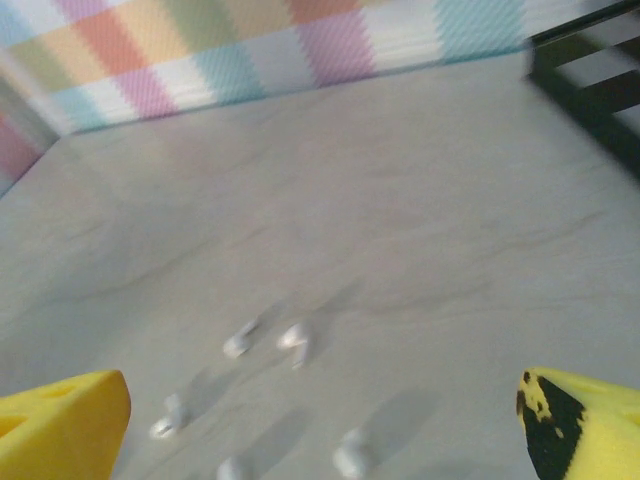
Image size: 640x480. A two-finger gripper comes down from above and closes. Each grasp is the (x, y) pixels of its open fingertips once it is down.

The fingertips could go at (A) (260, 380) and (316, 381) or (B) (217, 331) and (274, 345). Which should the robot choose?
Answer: B

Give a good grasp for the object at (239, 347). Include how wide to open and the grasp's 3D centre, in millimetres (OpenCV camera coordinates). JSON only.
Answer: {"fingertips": [[218, 343], [264, 348]], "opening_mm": 44, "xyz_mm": [-60, 84, 316]}

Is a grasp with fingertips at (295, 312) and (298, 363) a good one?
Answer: Yes

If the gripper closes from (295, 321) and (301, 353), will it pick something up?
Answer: Yes

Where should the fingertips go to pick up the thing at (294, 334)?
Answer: [[292, 318], [296, 358]]

